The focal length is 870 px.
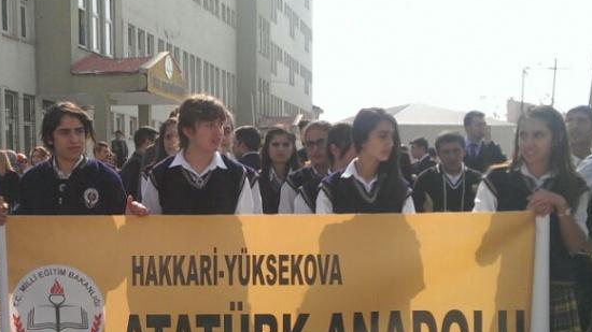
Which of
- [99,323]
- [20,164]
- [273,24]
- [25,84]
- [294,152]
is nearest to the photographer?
[99,323]

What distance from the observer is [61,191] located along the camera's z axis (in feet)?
15.9

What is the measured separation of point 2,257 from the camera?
442 cm

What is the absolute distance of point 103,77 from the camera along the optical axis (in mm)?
27296

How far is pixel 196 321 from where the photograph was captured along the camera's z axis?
4.54 meters

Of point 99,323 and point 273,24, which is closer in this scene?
point 99,323

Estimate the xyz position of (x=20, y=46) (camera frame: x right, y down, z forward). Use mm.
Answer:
(-8523, -3709, 26779)

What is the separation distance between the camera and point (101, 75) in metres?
27.3

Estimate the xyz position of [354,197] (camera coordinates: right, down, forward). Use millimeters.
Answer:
(320, 174, 4859)

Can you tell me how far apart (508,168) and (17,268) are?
281 centimetres

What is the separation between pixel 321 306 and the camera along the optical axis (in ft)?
15.0

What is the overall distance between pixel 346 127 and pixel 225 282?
207 cm

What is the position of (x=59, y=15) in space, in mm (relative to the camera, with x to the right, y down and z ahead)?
(-7634, -4865, 28067)

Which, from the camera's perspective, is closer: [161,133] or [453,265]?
[453,265]

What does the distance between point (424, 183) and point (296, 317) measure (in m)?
3.19

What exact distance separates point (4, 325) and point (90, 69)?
24.3 m

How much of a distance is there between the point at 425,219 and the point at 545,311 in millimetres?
777

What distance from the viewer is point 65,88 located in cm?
2773

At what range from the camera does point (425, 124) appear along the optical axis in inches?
1059

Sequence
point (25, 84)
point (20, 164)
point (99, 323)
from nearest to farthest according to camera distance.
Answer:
point (99, 323)
point (20, 164)
point (25, 84)

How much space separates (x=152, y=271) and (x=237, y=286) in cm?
46

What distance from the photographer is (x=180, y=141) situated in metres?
5.02
